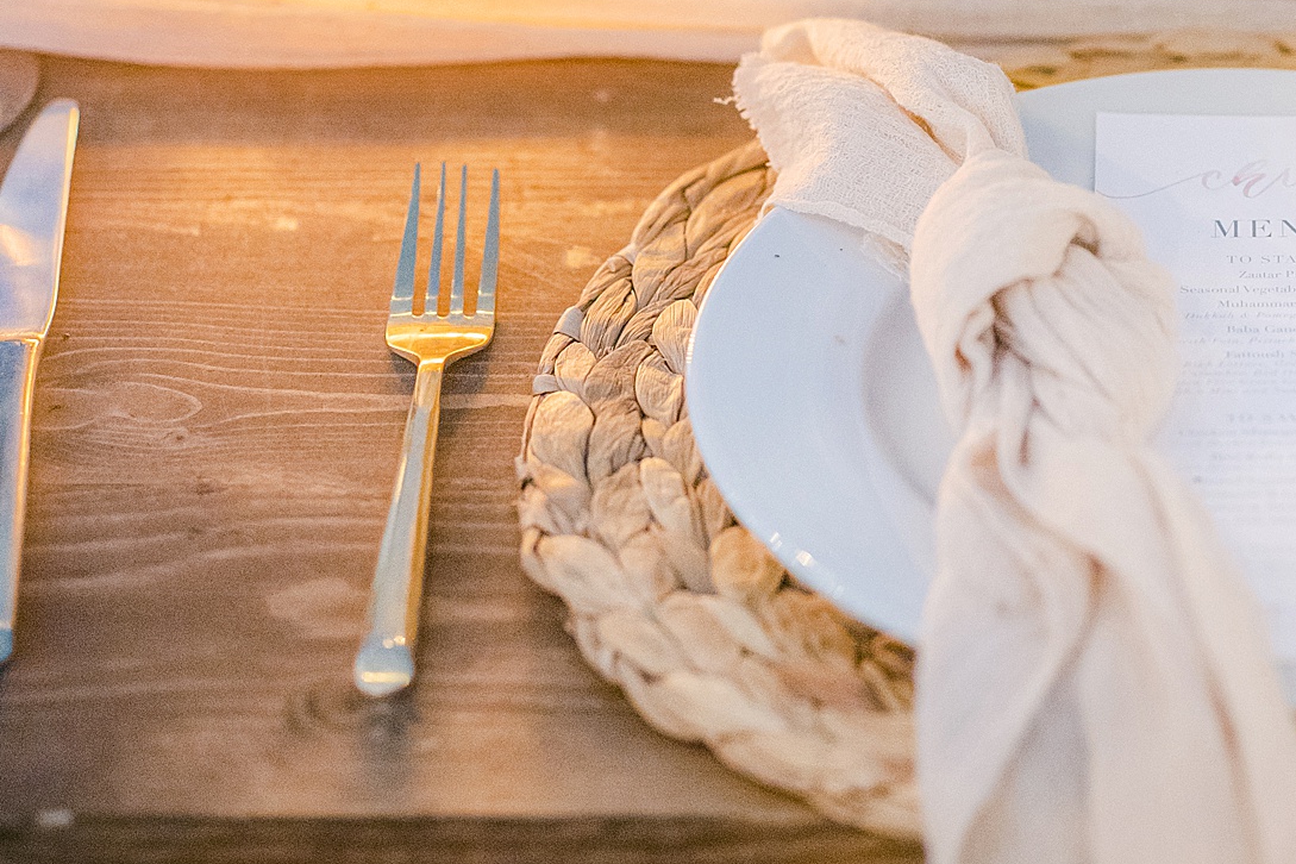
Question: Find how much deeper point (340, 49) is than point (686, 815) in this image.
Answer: ~248mm

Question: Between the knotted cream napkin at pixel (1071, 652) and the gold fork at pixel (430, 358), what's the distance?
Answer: ~225mm

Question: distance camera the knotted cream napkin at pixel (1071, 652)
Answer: ~929mm

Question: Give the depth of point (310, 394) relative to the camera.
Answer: ~1074mm

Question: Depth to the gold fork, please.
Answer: ~1077mm

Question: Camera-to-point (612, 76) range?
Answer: ~1211mm

